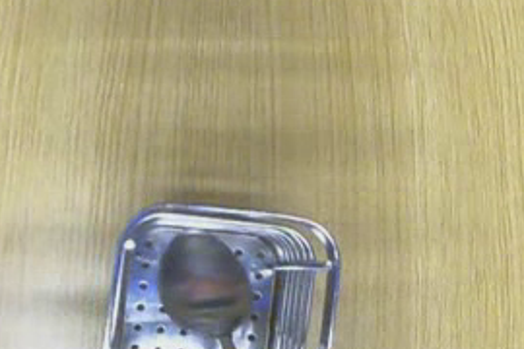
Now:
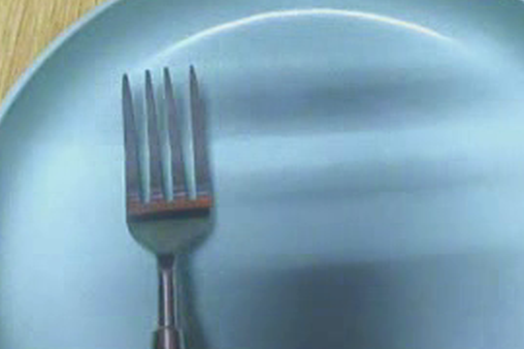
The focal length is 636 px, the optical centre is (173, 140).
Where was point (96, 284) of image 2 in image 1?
out of view
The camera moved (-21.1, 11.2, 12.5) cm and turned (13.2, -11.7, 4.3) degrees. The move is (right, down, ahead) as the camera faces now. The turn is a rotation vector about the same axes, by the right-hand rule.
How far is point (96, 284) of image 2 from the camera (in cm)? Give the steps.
In image 1: out of view, so can't triangulate
Estimated depth ≈ 17.6 cm
